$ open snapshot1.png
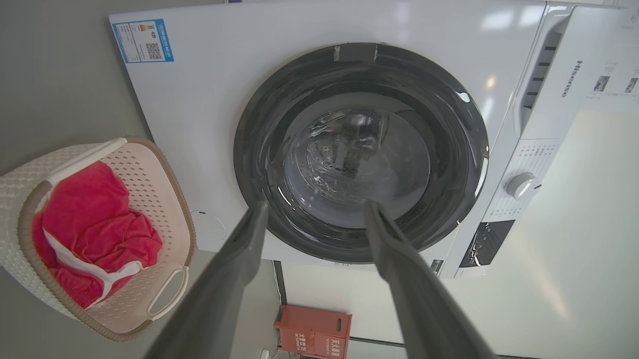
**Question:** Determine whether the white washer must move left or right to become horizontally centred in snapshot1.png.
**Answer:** Left

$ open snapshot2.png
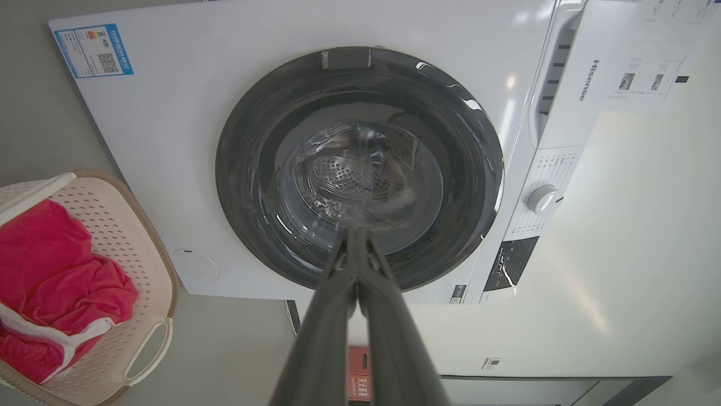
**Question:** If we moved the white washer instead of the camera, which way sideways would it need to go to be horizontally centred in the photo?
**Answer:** Right

